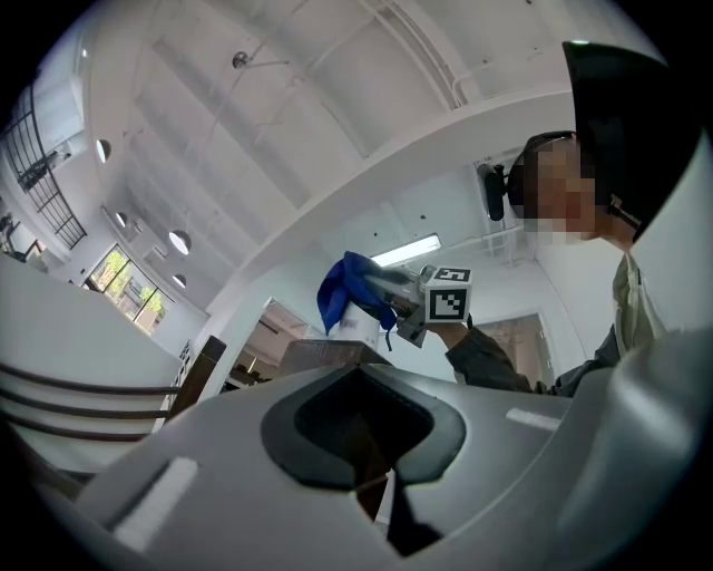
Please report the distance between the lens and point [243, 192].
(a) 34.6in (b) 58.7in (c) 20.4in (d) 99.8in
d
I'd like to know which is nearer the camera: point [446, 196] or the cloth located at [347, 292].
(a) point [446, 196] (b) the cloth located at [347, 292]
b
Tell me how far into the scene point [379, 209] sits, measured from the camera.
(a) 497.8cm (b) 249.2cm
b
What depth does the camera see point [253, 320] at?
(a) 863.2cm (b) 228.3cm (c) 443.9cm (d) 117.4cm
b
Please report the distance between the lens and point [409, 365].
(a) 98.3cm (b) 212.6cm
b
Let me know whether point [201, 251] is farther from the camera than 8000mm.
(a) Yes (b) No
b
